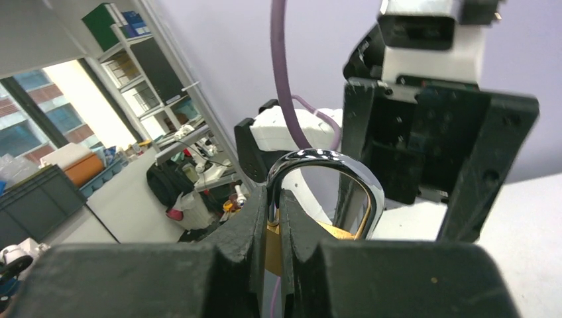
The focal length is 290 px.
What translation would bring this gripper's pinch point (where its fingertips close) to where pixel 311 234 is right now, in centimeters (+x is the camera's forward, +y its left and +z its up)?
(-6.4, -1.3, -0.4)

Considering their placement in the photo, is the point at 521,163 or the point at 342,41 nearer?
the point at 342,41

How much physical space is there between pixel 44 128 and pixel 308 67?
8.845ft

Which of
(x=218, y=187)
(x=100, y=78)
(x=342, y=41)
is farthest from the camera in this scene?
(x=100, y=78)

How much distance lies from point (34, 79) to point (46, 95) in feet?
0.485

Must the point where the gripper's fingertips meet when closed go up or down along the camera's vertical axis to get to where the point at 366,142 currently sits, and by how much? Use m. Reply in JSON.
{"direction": "up", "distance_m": 0.030}

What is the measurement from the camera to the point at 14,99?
229.6 cm

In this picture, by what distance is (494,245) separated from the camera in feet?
1.924

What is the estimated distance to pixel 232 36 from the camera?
709 millimetres

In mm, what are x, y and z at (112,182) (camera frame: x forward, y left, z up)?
(2465, 1437, -206)

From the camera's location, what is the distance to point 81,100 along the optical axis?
2.709 metres

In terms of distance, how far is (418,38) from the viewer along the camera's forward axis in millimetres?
172

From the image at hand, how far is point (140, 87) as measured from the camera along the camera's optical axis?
9.485 feet

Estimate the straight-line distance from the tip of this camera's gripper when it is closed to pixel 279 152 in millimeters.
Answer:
346

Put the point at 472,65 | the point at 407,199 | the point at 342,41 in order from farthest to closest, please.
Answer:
1. the point at 342,41
2. the point at 407,199
3. the point at 472,65

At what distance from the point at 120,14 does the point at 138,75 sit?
53.9cm

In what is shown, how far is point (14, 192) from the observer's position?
1763 millimetres

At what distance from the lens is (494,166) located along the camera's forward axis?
0.158m

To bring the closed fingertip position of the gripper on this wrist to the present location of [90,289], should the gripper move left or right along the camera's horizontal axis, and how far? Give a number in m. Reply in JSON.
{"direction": "left", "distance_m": 0.017}

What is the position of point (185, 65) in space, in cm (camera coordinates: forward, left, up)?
(75.6, 24.7, 24.5)

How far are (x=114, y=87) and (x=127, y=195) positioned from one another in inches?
43.01

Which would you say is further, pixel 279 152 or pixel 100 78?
pixel 100 78

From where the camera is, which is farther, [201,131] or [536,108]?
[201,131]

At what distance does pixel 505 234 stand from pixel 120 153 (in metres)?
2.934

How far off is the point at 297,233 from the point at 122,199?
277.9cm

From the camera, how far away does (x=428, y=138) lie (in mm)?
192

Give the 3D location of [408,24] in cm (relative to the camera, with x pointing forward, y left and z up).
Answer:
(16.5, -7.5, 7.7)
